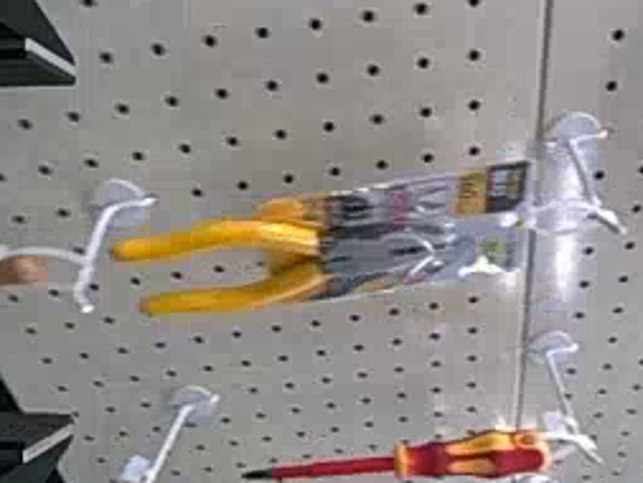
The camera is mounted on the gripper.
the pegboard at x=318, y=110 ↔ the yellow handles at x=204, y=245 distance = 12 centimeters
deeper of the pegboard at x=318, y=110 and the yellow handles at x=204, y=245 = the pegboard
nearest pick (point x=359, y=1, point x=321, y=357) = point x=359, y=1
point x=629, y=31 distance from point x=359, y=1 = 15 centimeters
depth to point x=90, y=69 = 31 centimeters
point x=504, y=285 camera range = 40 centimeters
